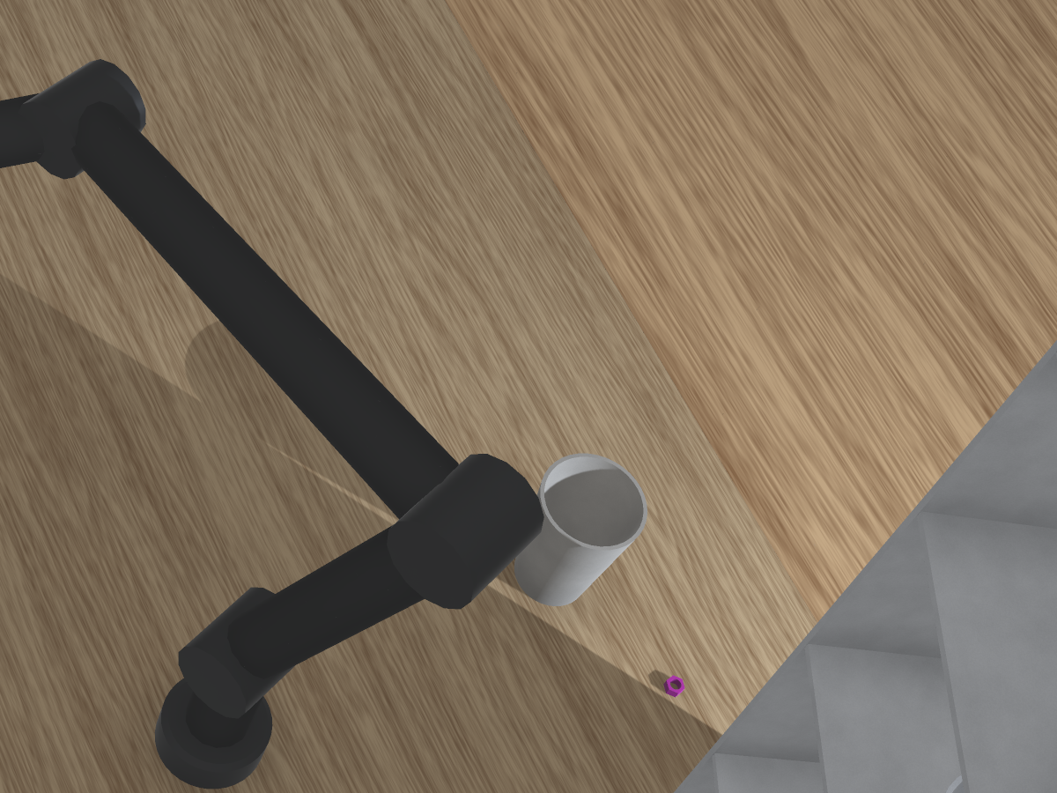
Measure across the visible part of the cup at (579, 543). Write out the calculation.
Real size ≈ 11.7 cm
Opposite edges: (559, 605), (607, 459)
Apparent size = √((607 - 559)² + (605 - 459)²) = 154 px
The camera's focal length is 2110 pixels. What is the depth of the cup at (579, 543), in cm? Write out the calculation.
Distance = focal length × real size / apparent size = 2110 × 11.7 / 154 = 160.3 cm
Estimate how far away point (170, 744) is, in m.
1.375
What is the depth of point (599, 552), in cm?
147.4
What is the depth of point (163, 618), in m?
1.459
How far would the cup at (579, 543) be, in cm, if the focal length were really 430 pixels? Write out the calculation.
Distance = focal length × real size / apparent size = 430 × 11.7 / 154 = 32.7 cm
